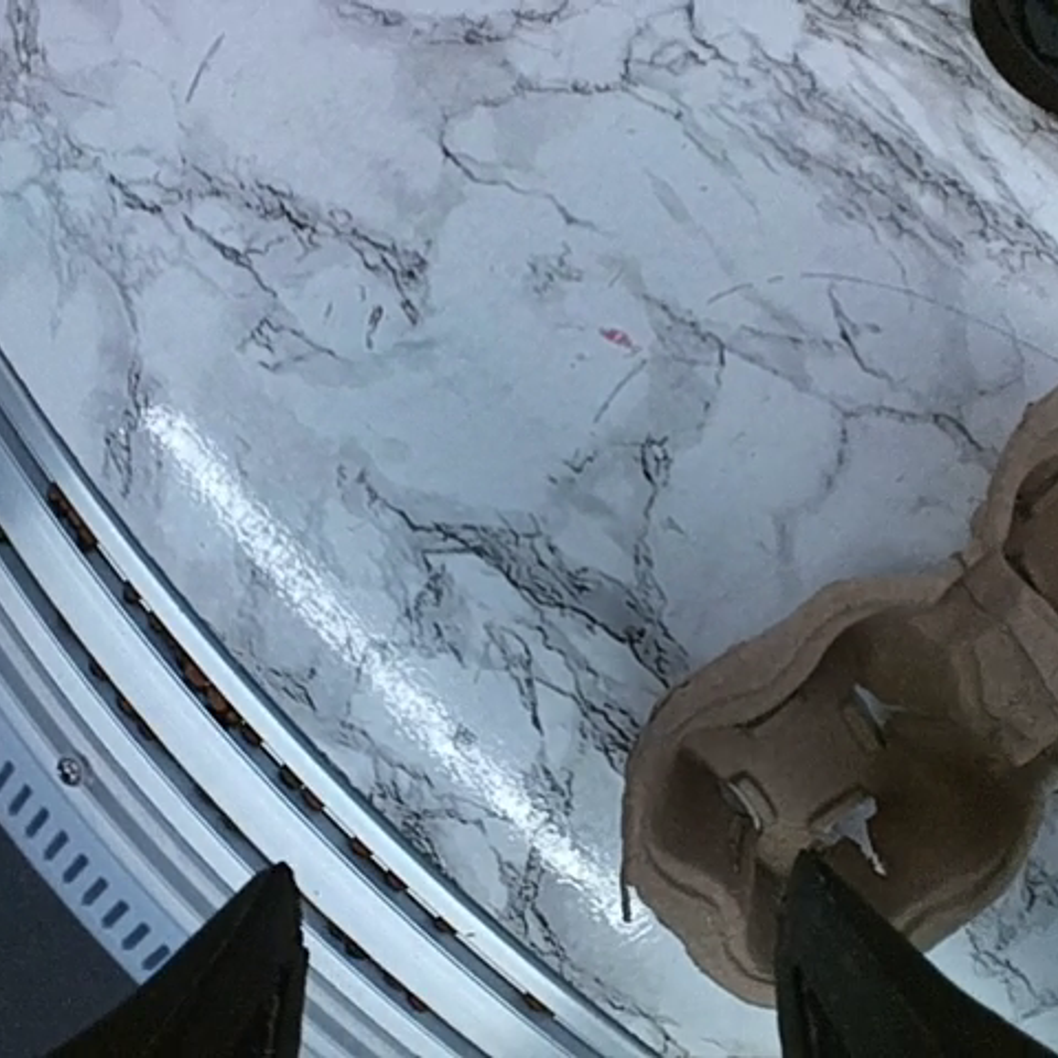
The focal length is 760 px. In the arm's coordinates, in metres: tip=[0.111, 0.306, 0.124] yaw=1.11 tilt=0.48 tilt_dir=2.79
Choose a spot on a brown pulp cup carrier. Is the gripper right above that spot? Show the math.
Brown pulp cup carrier: pixel (968, 675)
Spot straight below the gripper: (560, 717)
Error right in the picture ≈ 0.100 m
Error up in the picture ≈ 0.016 m
Picture right, in the arm's axes = (cos(yaw), sin(yaw)) = (cos(1.11), sin(1.11)) = (0.445, 0.896)
Picture up, in the arm's axes = (-sin(yaw), cos(yaw)) = (-0.896, 0.445)
Move = error right × picture right + error up × picture up = 0.100 × (0.445, 0.896) + 0.016 × (-0.896, 0.445) = (0.030, 0.097) m
Goal = tip + move = (0.111, 0.306) + (0.030, 0.097) = (0.141, 0.403) m
Distance to move = √(0.030² + 0.097²) = 0.102 m
Lined up (within 0.02 m)? 0.102 ≥ 0.02, so no
